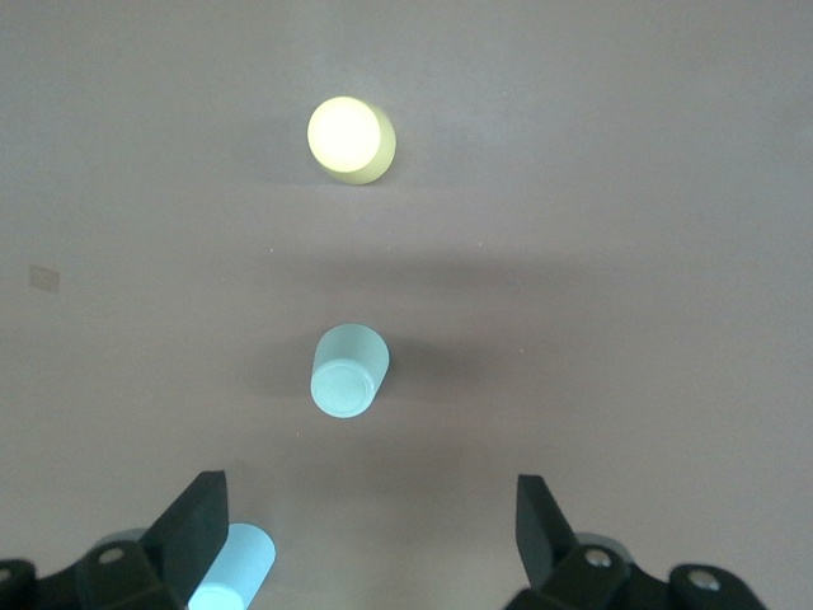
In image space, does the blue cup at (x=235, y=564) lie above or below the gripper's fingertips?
Below.

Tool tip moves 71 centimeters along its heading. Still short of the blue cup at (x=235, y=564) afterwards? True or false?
False

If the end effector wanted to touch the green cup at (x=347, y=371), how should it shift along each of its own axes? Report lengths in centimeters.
4.0 centimeters left / 2.6 centimeters down / 26.1 centimeters forward.

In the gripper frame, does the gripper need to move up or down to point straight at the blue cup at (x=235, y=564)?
Down.

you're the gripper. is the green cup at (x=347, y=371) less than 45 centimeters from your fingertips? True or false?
True

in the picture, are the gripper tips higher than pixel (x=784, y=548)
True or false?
True.

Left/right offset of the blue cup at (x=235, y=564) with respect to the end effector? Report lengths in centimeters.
17.0 centimeters left.

